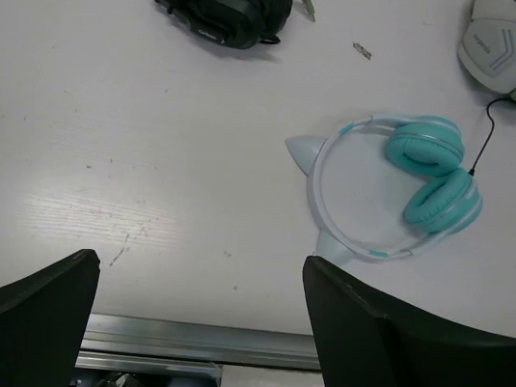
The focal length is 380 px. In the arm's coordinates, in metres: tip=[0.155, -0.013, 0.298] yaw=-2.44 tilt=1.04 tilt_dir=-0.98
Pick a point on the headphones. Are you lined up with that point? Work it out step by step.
Headphones: pixel (231, 15)
Where the gripper would land if it went straight down: (162, 269)
Offset right in the picture ≈ 0.067 m
Offset up in the picture ≈ 0.280 m
Picture right, in the arm's axes = (cos(yaw), sin(yaw)) = (cos(-2.44), sin(-2.44)) = (-0.764, -0.645)
Picture up, in the arm's axes = (-sin(yaw), cos(yaw)) = (0.645, -0.764)
Move = offset right · picture right + offset up · picture up = 0.067 · (-0.764, -0.645) + 0.280 · (0.645, -0.764) = (0.129, -0.257) m
Goal = tip + move = (0.155, -0.013) + (0.129, -0.257) = (0.284, -0.270) m
Distance to move = √(0.129² + (-0.257)²) = 0.288 m
Lined up (within 0.02 m)? 0.288 ≥ 0.02, so no
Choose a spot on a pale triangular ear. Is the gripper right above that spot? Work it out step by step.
Pale triangular ear: pixel (303, 147)
Where the gripper would land if it went straight down: (162, 269)
Offset right in the picture ≈ 0.173 m
Offset up in the picture ≈ 0.154 m
Picture right, in the arm's axes = (cos(yaw), sin(yaw)) = (cos(-2.44), sin(-2.44)) = (-0.764, -0.645)
Picture up, in the arm's axes = (-sin(yaw), cos(yaw)) = (0.645, -0.764)
Move = offset right · picture right + offset up · picture up = 0.173 · (-0.764, -0.645) + 0.154 · (0.645, -0.764) = (-0.033, -0.229) m
Goal = tip + move = (0.155, -0.013) + (-0.033, -0.229) = (0.122, -0.242) m
Distance to move = √((-0.033)² + (-0.229)²) = 0.231 m
Lined up (within 0.02 m)? 0.231 ≥ 0.02, so no
